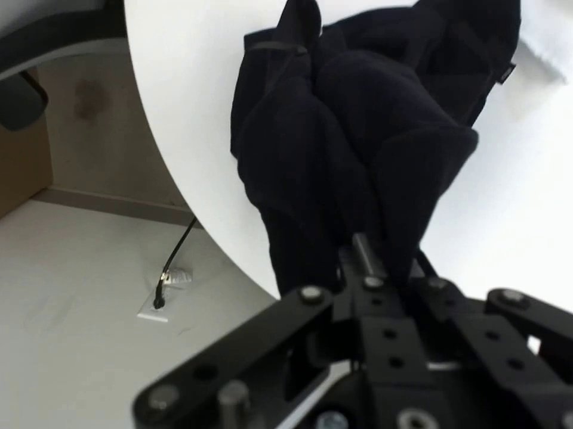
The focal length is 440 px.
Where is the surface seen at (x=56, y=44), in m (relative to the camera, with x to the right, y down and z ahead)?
(-0.258, -0.190, 0.498)

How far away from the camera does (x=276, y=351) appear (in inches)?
3.86

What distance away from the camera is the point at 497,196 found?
525 mm

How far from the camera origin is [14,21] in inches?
16.86

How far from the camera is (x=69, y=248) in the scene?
1.193 metres

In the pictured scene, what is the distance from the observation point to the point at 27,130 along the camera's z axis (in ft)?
4.289

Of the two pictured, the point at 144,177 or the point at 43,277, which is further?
the point at 144,177

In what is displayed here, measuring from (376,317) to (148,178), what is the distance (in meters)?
1.392

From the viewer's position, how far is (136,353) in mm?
906

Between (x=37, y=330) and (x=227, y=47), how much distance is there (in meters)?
0.766

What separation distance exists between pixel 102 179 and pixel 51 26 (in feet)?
3.328

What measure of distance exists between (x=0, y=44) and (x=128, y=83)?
0.908 meters

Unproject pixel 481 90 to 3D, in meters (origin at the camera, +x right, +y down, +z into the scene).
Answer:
(0.194, -0.124, 0.433)

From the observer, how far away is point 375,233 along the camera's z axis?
6.10 inches

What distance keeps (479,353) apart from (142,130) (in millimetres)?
1369

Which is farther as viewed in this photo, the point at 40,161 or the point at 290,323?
the point at 40,161

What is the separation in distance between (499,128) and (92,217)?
3.905 feet

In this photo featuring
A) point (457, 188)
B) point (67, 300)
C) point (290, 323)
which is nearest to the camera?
point (290, 323)

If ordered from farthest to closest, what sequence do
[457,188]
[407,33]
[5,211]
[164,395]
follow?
[5,211], [457,188], [407,33], [164,395]

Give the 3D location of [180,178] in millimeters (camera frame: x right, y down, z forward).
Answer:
(-141, -48, 587)

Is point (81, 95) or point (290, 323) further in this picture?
point (81, 95)

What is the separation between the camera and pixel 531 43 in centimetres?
42.8

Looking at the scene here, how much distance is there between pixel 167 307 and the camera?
102.5 cm
